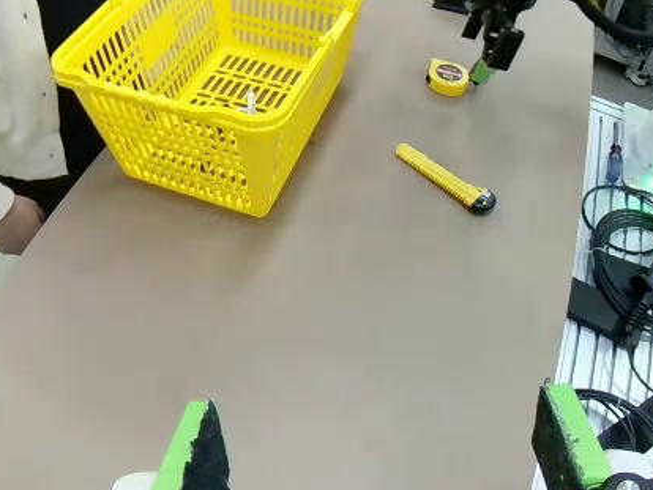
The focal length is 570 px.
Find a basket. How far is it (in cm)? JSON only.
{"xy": [223, 60], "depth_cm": 79.1}
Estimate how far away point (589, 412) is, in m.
0.677
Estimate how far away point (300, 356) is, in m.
0.548
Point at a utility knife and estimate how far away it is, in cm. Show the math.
Location: (444, 178)
Edges: (396, 153), (492, 208)
Span in the image = √((492 − 396)² + (208 − 153)²) = 111 px
True span ≈ 13.8 cm
Depth = focal length × true span / span in the image = 570 × 13.8 / 111 = 70.9 cm
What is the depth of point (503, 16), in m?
0.639
